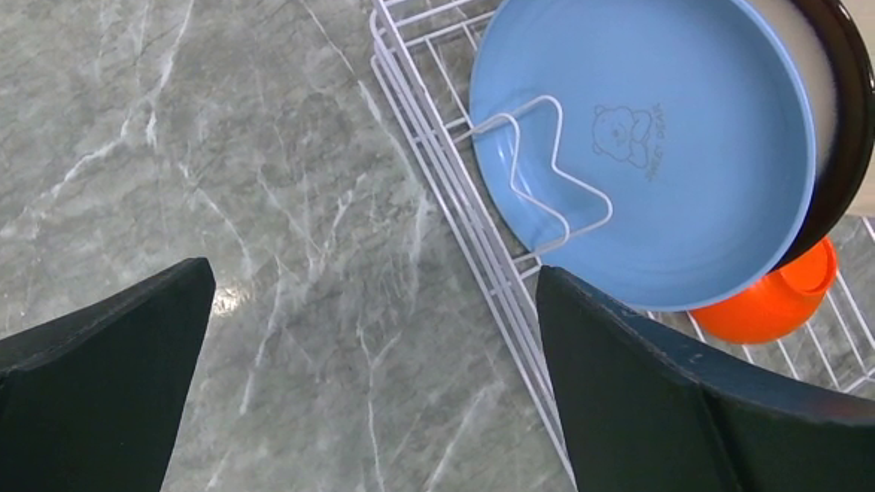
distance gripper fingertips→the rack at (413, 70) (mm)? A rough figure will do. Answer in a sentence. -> The distance from the fingertips to the rack at (413, 70) is 164 mm.
